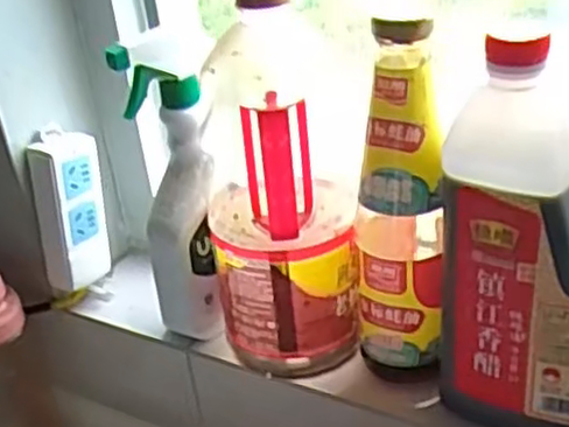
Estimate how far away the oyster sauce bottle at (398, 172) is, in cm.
56.7
